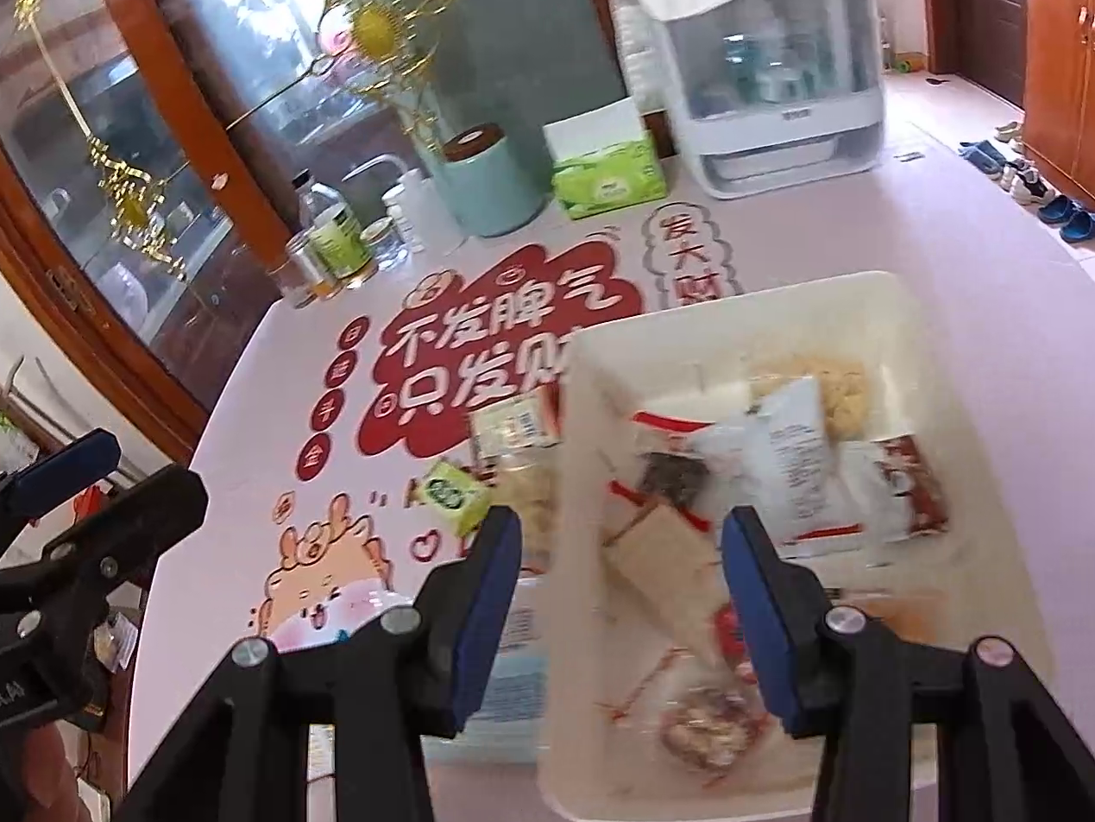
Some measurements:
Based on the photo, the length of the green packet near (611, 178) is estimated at 131 mm.
